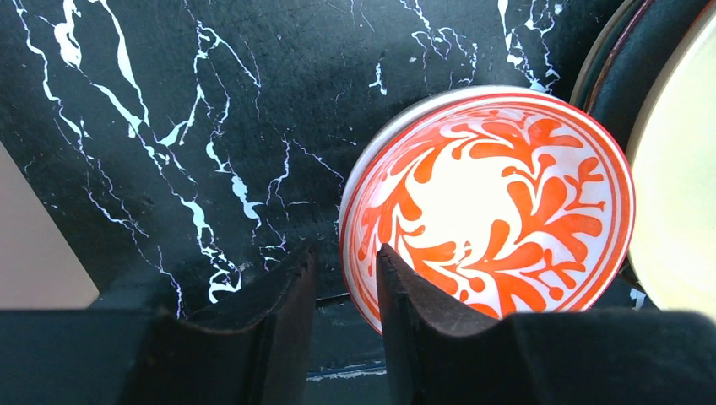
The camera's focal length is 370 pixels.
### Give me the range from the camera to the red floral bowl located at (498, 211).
0.178 metres

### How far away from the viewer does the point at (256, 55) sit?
0.185 metres

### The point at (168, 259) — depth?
0.240 metres

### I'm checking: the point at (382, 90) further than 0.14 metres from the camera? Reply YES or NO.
YES

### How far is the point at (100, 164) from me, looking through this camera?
0.212 metres

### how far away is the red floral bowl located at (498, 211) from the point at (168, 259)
0.205 metres

